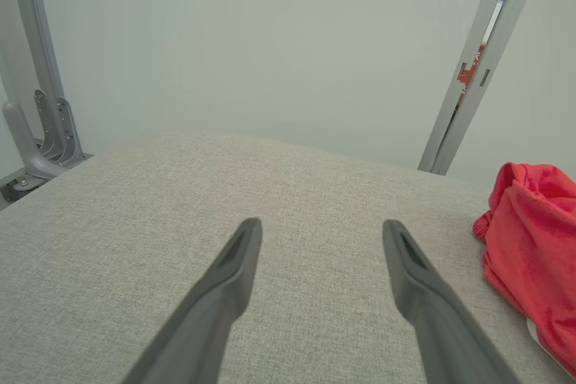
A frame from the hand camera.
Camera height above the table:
19 cm.
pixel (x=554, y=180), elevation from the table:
8 cm.
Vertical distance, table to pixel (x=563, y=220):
8 cm.
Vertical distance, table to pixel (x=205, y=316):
12 cm.
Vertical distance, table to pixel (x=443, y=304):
13 cm.
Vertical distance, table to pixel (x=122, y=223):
0 cm.
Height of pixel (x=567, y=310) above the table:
4 cm.
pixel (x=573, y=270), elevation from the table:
6 cm.
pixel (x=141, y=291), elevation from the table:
0 cm.
